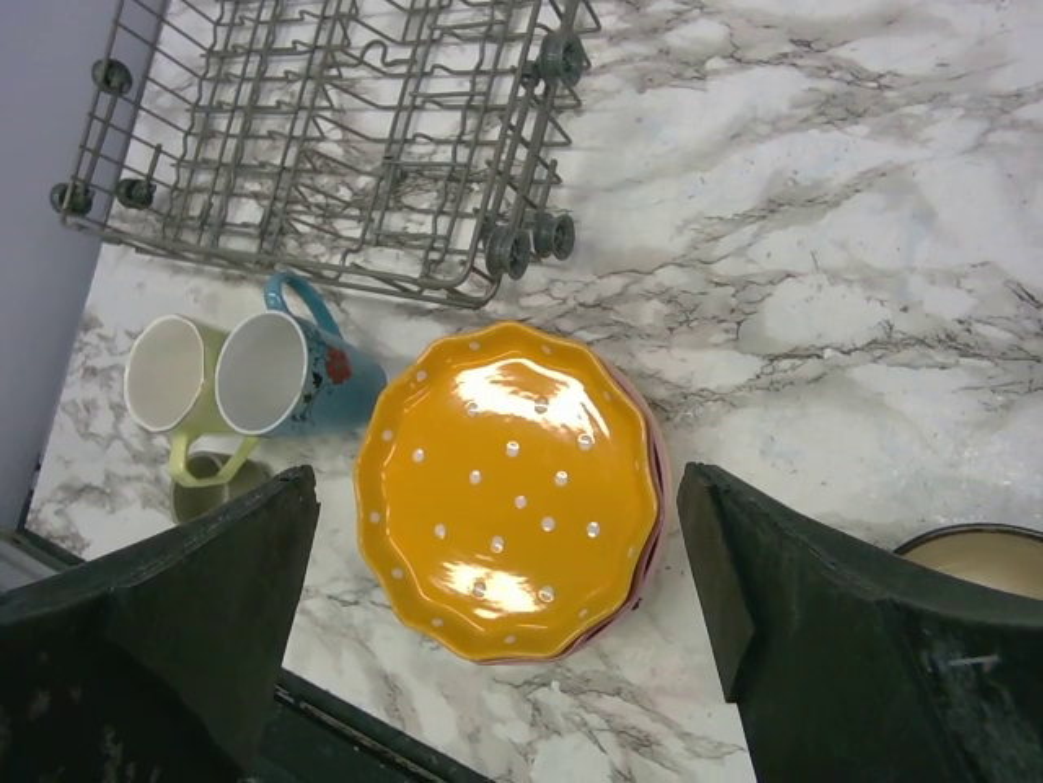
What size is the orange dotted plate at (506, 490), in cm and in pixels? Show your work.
True size ≈ 19.0 cm
Edge pixels: (453, 649), (557, 338)
Size in pixels = sqrt((557 - 453)^2 + (649 - 338)^2) = 328 px
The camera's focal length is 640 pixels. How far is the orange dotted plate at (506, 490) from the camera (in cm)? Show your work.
Distance = focal length * true size / size in pixels = 640 * 19.0 / 328 = 37.1 cm
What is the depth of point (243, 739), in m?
0.110
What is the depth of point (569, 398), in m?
0.376
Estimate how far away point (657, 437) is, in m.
0.356
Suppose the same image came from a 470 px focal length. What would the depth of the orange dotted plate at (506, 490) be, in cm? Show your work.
Distance = focal length * true size / size in pixels = 470 * 19.0 / 328 = 27.2 cm
